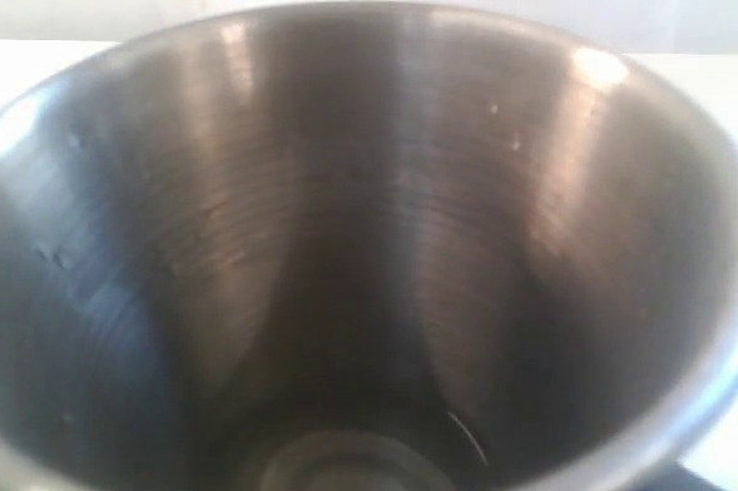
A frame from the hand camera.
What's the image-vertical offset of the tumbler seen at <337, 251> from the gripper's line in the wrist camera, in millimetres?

Just 30 mm up.

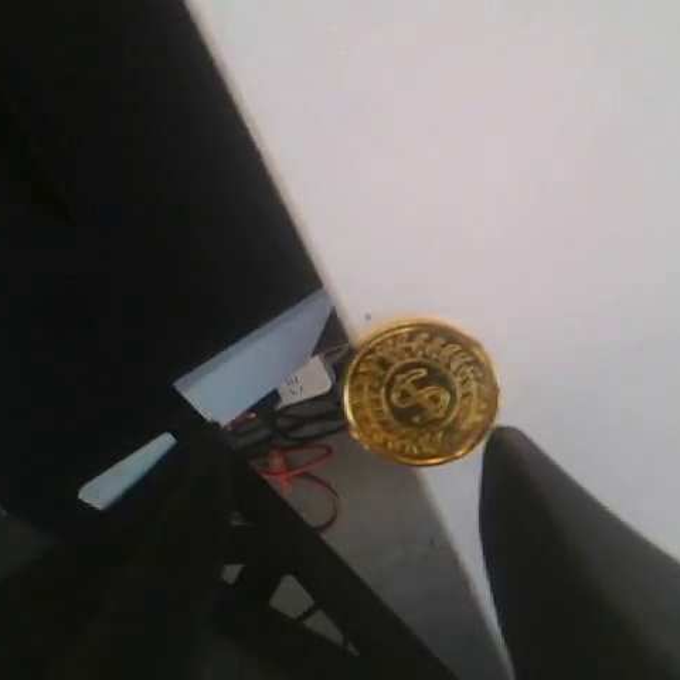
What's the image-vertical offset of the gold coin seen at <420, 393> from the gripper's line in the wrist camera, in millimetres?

Just 5 mm up.

